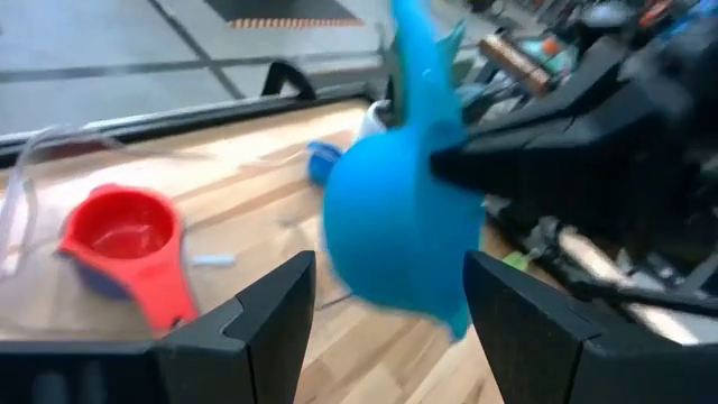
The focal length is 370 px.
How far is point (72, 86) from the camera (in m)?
1.542
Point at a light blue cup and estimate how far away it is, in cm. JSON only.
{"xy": [402, 219], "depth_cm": 12.2}
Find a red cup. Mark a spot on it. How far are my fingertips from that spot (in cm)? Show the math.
Where the fingertips would meet: at (394, 268), depth ~ 11.0 cm
Red cup: at (123, 230), depth ~ 32.8 cm
Ahead = object depth - fingertip depth = 32.8 - 11.0 = 21.8 cm
Right of the fingertips ~ -22.6 cm
Down from the fingertips ~ 0.4 cm
Total distance = sqrt(ahead**2 + right**2 + down**2) = sqrt(21.8**2 + (-22.6)**2 + 0.4**2) = 31.4 cm
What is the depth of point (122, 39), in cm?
187.3
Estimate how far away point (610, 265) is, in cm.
67.6
